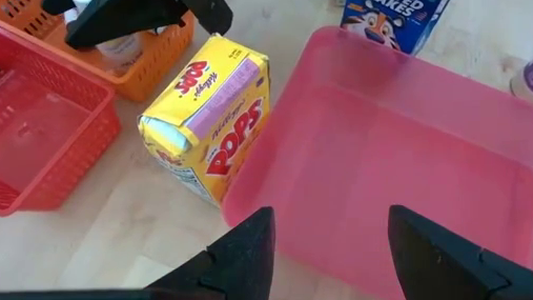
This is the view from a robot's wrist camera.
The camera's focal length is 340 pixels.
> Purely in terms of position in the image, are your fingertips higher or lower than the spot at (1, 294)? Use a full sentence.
In the image, the fingertips appear higher than the spot at (1, 294).
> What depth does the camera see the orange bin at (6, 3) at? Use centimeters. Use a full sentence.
The distance between the lens and the orange bin at (6, 3) is 29.1 cm.
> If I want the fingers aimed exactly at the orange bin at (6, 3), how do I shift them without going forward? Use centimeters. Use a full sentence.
Aligning the claw with the orange bin at (6, 3) in the tool frame takes 26.3 cm left and 8.1 cm up.
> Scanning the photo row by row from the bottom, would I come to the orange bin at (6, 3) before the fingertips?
No.
